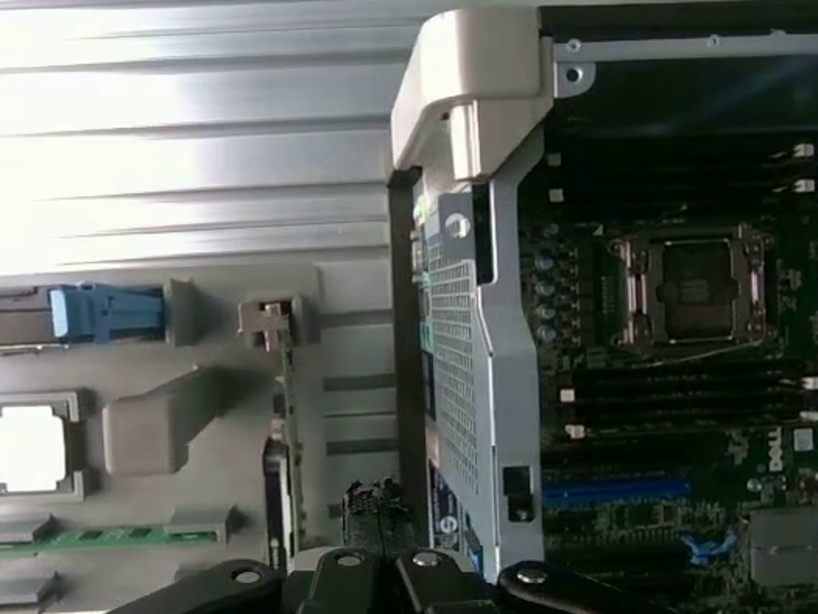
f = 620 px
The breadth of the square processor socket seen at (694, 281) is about 0.08 m.
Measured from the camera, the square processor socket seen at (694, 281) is 0.36 m away.
